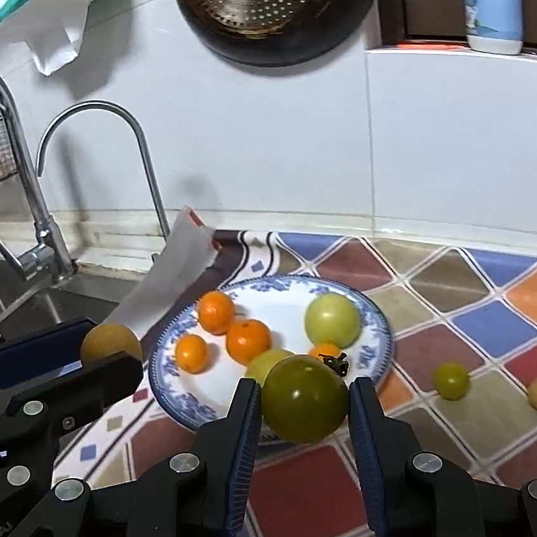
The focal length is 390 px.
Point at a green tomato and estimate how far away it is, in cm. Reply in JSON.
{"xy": [304, 399], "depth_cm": 11.0}
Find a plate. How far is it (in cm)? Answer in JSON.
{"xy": [377, 349], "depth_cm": 32.1}
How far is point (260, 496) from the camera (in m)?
0.227
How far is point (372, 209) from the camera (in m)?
0.427
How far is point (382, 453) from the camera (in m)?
0.082
